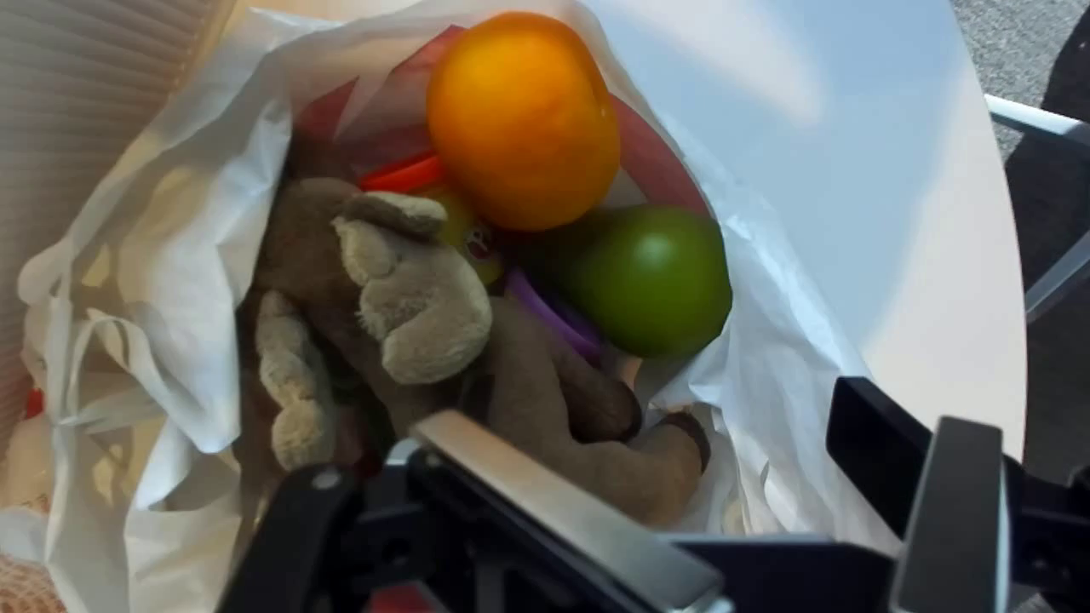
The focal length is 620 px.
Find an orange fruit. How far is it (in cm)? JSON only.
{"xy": [524, 118], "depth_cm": 19.5}
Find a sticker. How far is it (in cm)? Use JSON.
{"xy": [467, 235], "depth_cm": 24.0}
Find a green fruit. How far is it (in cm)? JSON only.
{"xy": [656, 286], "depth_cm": 23.4}
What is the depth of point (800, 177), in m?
0.29
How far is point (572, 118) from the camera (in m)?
0.20
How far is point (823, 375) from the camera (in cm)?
19.3
